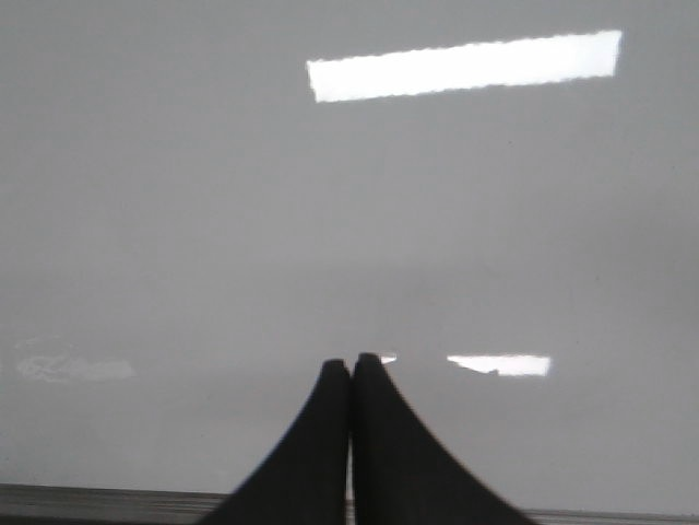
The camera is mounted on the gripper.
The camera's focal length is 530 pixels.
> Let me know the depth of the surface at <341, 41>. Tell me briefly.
Roughly 32.9cm.
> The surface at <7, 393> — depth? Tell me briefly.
Roughly 34.5cm.
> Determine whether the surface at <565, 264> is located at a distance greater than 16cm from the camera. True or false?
true
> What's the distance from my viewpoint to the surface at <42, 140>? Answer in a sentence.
It's 34.9cm away.
